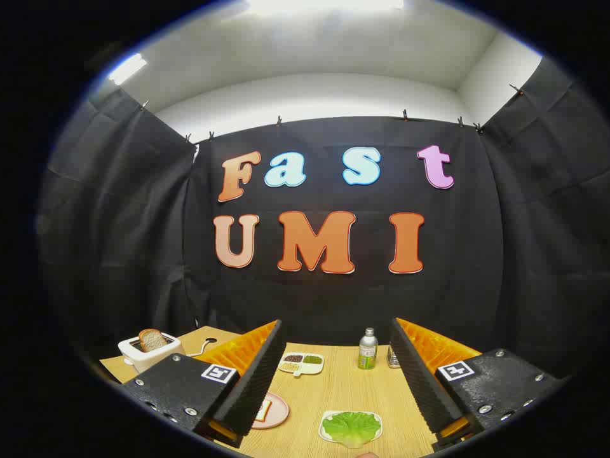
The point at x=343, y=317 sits 0.86 metres from the camera.
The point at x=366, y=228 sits 0.91 metres from the camera.
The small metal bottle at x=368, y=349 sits 0.54 metres from the camera.
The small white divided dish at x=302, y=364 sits 0.59 metres from the camera.
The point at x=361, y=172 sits 0.98 metres from the camera.
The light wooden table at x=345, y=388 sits 0.43 metres from the camera.
